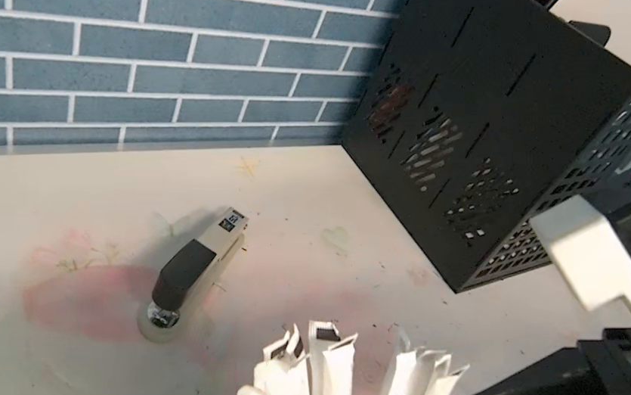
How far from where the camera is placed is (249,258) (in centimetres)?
52.5

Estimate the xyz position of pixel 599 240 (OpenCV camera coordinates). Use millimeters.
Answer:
(90, 13, 183)

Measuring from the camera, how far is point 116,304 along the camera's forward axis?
1.384 feet

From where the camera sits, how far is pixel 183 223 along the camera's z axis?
51.4cm

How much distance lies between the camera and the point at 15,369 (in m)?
0.352

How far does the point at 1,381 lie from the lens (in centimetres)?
34.3

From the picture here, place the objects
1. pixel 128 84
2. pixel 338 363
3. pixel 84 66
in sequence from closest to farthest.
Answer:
pixel 338 363 → pixel 84 66 → pixel 128 84

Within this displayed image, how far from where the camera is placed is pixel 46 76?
0.471 metres

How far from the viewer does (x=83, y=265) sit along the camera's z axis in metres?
0.434

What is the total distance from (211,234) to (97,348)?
132mm

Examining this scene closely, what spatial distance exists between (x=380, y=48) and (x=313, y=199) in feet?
0.668

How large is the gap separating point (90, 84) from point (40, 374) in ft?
0.909

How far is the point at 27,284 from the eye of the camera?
39.9 centimetres

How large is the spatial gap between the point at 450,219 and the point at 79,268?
39.3 centimetres

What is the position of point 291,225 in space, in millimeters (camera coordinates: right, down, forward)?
(-33, 31, 584)

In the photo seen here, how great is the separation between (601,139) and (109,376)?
18.02 inches

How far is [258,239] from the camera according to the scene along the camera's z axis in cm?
54.8

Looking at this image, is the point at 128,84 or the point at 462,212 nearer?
the point at 128,84

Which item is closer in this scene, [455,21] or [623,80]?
[623,80]

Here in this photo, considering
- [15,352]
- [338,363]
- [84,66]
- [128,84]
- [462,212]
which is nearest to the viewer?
[338,363]

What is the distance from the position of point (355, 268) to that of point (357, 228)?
0.061 meters

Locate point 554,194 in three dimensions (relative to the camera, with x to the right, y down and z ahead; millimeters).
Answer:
(224, -3, 532)

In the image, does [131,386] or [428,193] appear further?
[428,193]
